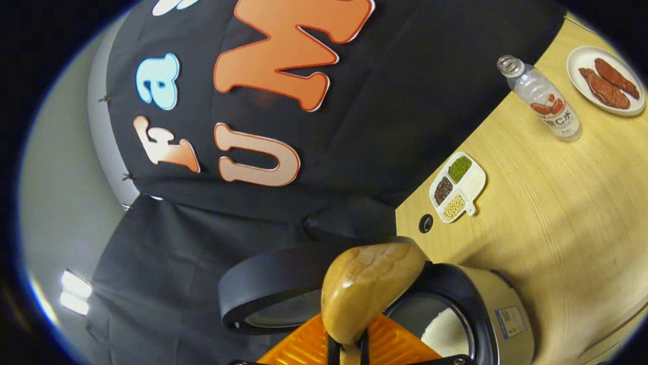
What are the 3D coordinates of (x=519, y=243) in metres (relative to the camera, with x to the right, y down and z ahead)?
(0.309, 0.100, 0.240)

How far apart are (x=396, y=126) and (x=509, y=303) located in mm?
474

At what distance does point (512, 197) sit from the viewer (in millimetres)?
287

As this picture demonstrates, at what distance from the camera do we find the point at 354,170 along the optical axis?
24.56 inches

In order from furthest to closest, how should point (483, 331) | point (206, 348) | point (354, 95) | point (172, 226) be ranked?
point (172, 226) → point (206, 348) → point (354, 95) → point (483, 331)

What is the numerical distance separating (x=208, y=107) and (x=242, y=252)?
2.279 feet

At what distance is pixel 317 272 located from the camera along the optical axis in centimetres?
13.9

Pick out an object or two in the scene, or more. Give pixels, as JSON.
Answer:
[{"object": "spoon", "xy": [367, 290]}, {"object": "small bottle", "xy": [541, 98]}, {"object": "plate", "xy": [605, 81]}]

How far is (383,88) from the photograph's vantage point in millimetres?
442

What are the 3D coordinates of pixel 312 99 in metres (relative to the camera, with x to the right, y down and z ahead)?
(-0.029, -0.216, 0.479)

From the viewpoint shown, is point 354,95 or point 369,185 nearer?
point 354,95

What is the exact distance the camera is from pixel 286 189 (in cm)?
70.7

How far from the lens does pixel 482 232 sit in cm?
33.2

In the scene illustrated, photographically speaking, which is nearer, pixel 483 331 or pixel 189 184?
pixel 483 331

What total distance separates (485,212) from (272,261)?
40.0 cm

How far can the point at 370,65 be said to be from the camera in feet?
1.337

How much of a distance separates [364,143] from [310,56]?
28.1 centimetres

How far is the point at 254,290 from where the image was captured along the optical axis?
0.436 ft
